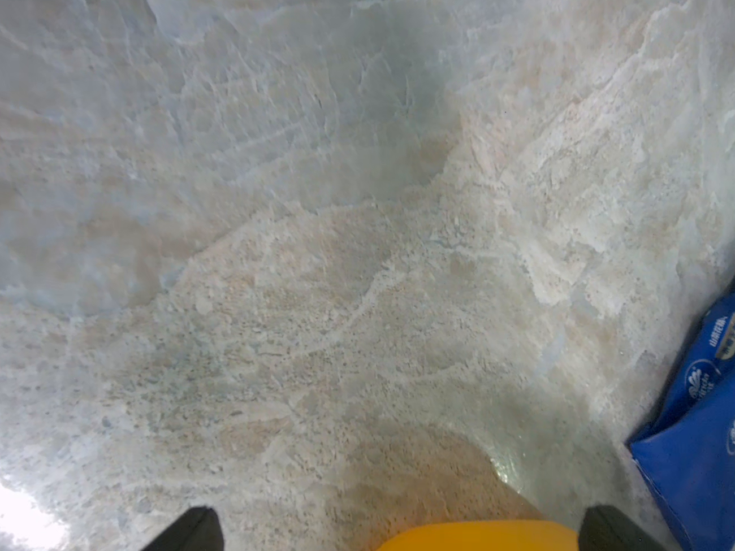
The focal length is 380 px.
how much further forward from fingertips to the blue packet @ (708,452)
10.4 centimetres
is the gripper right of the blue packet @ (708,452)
No
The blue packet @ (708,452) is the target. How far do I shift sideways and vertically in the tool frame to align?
18.4 centimetres right / 8.6 centimetres down
